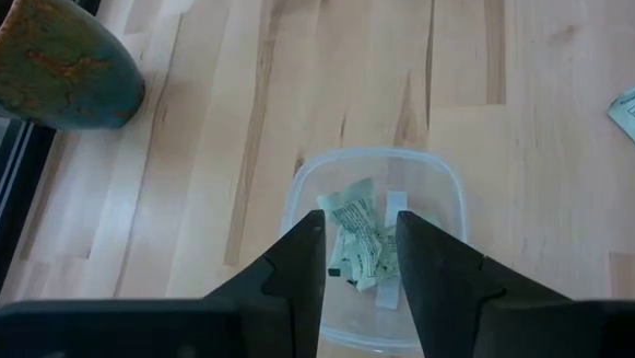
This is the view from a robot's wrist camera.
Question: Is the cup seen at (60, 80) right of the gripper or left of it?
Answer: Left

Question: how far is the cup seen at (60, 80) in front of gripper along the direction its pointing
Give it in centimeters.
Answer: 14.6 cm

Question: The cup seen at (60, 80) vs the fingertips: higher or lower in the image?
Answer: Higher

